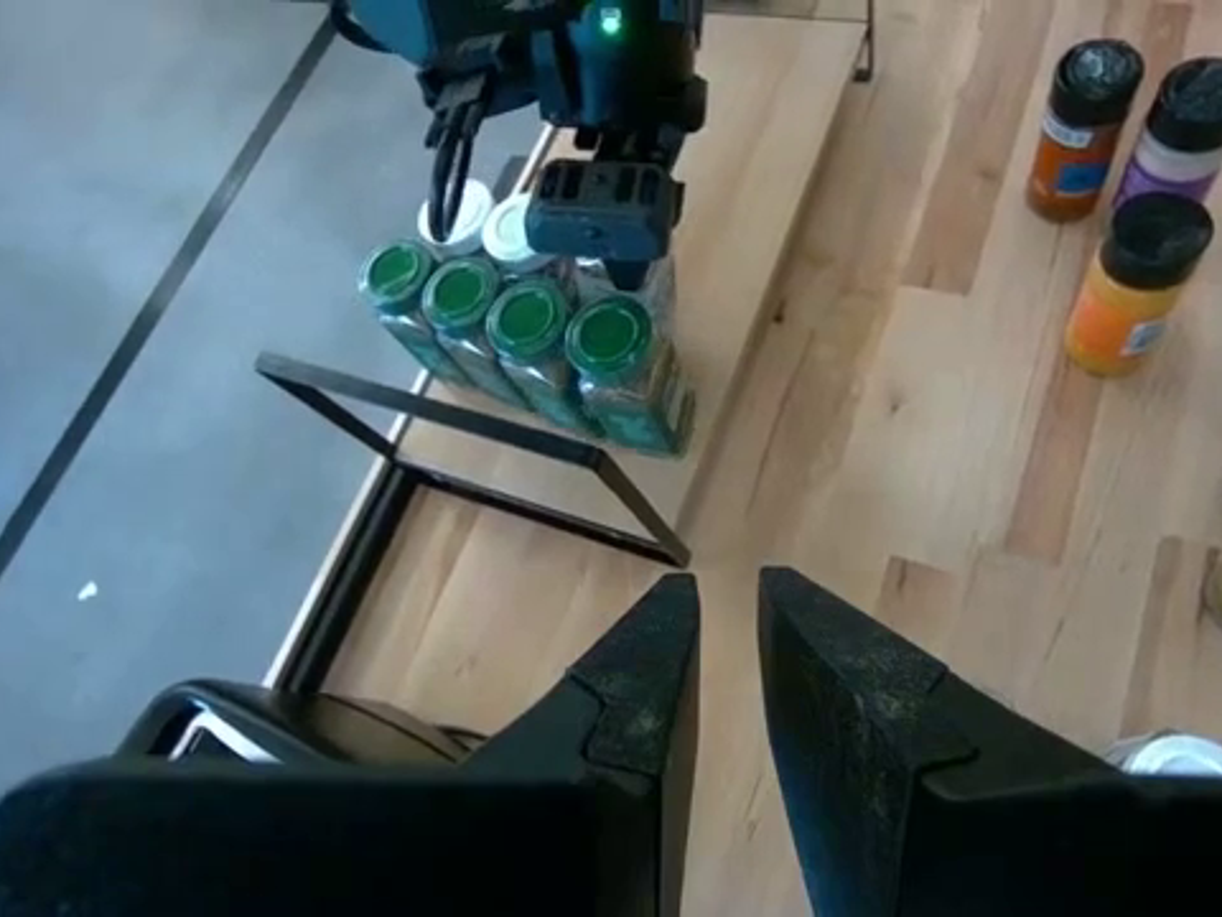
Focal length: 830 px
When the orange-labelled jar near <1159, 238> is spotted after the white lid near <502, 243> during a straight side-to-side glance across the photo, toward which side, right or left, is the glance moving?
Answer:
right
Exchanging the white lid near <502, 243> with the orange-labelled jar near <1159, 238>, does the orange-labelled jar near <1159, 238> travel toward the image's left or right side?
Answer:
left
